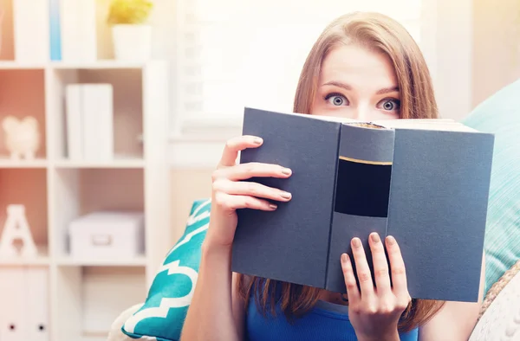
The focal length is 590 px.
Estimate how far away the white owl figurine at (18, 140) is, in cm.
229.5
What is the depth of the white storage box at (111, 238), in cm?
225.4
